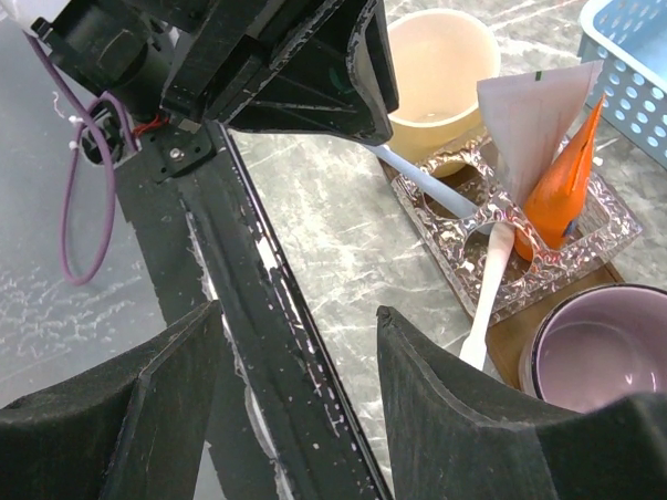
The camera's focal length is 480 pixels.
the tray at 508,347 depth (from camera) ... 13.1 inches
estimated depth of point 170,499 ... 3.8 inches
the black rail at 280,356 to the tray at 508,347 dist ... 7.0 inches
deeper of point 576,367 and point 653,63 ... point 653,63
